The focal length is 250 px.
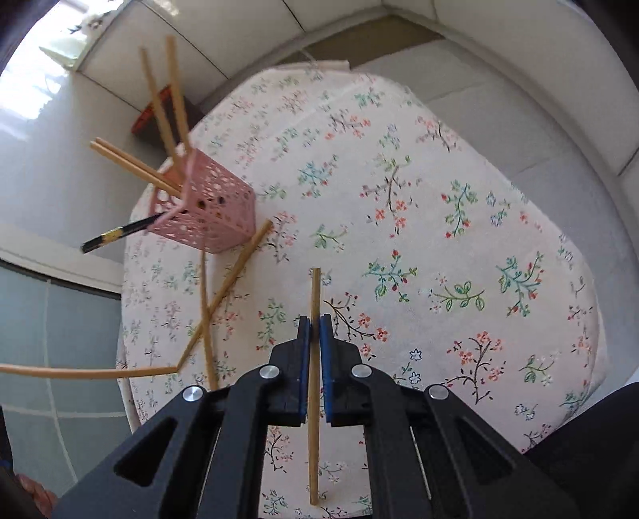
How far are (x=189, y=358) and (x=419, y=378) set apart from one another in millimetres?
260

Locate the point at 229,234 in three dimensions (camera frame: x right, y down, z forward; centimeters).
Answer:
(-8.8, -3.0, 24.1)

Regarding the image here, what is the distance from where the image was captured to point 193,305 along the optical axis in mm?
282

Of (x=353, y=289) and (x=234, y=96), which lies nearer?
(x=353, y=289)

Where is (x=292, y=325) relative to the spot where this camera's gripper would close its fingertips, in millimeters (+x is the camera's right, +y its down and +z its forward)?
(-22, 20, 88)

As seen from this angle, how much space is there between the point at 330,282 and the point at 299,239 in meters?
0.05

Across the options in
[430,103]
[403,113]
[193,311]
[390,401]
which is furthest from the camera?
[430,103]

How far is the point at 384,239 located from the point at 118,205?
0.81m

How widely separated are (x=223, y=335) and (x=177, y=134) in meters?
0.87

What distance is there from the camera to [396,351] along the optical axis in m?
0.17

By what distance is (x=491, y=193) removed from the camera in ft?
0.54

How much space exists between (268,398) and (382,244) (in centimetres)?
15.9

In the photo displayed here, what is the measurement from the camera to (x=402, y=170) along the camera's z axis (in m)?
0.21

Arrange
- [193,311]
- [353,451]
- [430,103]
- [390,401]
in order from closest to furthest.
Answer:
[390,401] → [353,451] → [193,311] → [430,103]

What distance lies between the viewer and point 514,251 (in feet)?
0.48

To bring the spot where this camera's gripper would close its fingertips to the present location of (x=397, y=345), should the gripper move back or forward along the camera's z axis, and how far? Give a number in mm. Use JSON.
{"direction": "forward", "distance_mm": 46}

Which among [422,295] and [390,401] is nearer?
[390,401]

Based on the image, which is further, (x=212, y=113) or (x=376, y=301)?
(x=212, y=113)

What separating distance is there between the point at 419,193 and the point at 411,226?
0.104 ft

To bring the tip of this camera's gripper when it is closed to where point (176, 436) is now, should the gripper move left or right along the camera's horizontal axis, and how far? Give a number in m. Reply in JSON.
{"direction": "left", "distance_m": 0.038}

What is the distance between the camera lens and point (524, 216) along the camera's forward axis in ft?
0.48

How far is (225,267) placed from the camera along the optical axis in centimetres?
27.2

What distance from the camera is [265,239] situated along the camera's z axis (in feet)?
0.83

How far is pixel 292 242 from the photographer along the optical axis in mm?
238

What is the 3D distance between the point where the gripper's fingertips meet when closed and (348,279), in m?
0.08

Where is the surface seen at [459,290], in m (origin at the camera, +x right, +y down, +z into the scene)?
(0.109, 0.021, 0.163)

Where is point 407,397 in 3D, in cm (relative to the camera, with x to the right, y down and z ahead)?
(3.1, 4.5, 6.9)
